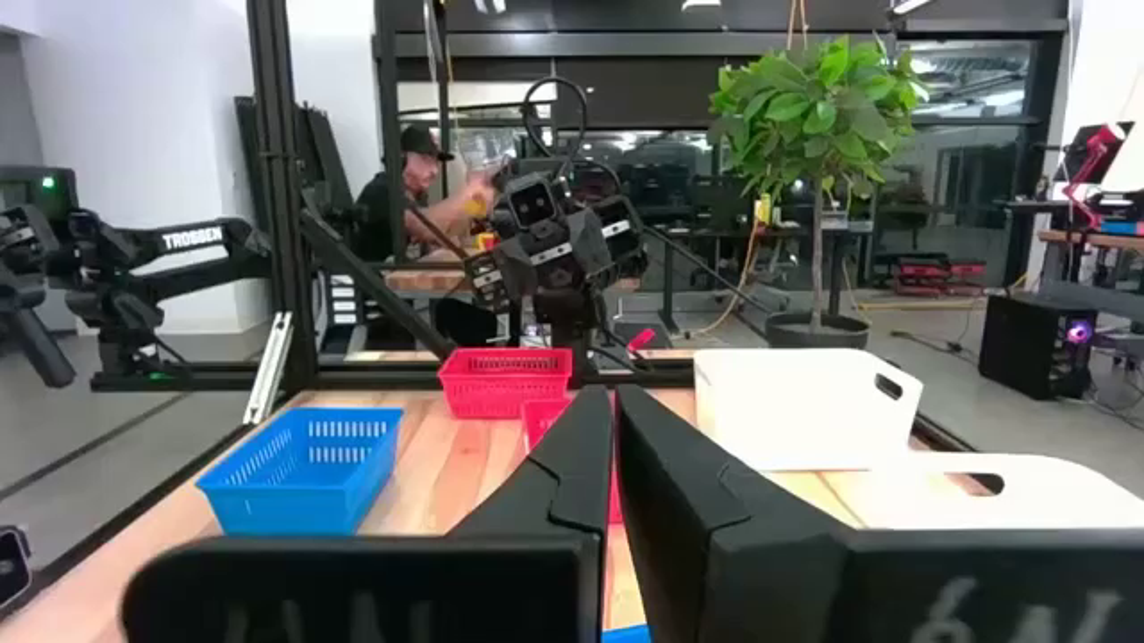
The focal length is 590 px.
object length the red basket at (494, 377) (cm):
14.4
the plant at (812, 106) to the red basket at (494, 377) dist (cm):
43.5
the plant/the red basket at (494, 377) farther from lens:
red basket
